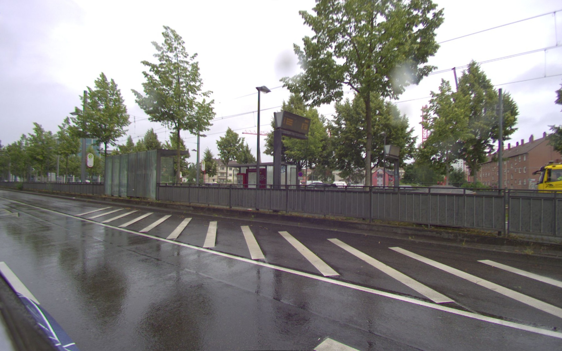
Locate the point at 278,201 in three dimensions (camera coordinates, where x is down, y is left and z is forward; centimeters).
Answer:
(88, -5, 981)

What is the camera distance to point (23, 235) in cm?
823

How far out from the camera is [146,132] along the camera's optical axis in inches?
2529

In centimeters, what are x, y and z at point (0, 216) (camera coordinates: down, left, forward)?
(174, 1197, 1265)

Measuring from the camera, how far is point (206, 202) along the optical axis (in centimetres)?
1237

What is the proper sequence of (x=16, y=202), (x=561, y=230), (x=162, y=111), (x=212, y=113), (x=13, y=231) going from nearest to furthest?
1. (x=561, y=230)
2. (x=13, y=231)
3. (x=162, y=111)
4. (x=212, y=113)
5. (x=16, y=202)

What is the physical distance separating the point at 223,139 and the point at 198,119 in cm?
1412

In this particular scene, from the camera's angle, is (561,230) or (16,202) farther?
(16,202)

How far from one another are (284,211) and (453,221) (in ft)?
15.7

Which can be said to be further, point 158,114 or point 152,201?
point 152,201

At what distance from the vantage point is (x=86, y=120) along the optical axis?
1982cm

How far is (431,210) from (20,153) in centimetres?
5119

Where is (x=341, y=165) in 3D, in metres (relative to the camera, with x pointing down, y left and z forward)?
(-1.07, -7.53, 34.00)

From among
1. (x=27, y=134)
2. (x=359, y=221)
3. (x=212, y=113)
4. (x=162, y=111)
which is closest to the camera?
(x=359, y=221)

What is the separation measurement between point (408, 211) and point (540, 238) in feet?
7.90

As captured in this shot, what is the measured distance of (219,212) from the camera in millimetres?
11549

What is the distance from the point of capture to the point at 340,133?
32365 mm

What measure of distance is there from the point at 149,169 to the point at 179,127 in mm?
4013

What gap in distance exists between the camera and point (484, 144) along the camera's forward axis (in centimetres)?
2625

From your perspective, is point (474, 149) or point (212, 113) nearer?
point (212, 113)

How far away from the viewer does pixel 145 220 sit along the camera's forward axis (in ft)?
36.7

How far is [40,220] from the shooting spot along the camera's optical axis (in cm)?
1119

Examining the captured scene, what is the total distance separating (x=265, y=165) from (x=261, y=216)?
581 inches
